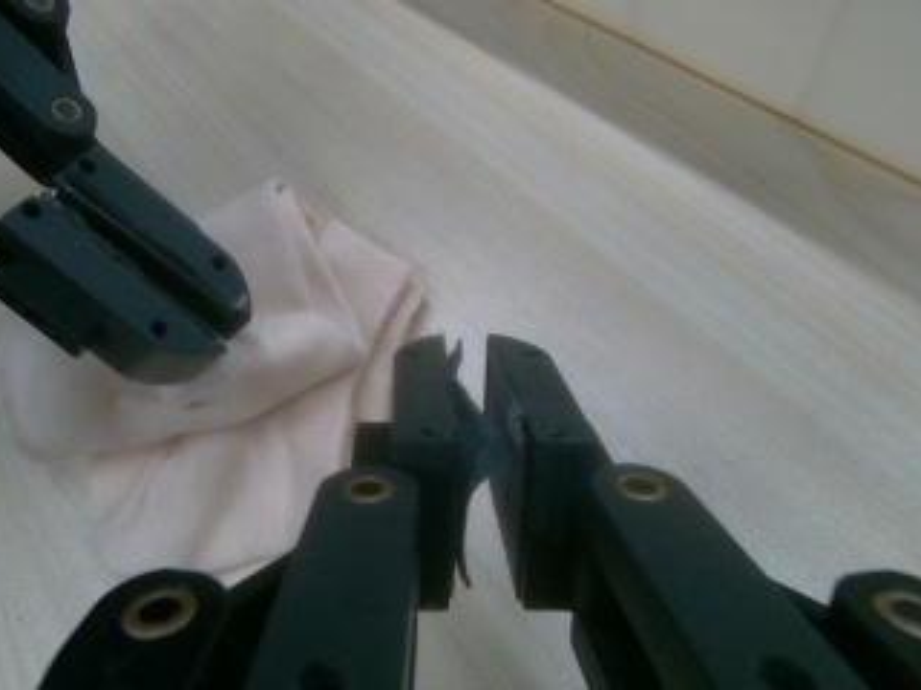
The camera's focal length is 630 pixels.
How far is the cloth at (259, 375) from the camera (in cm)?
16.8
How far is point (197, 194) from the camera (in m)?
0.207
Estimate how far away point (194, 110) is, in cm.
22.8
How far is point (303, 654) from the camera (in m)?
0.046
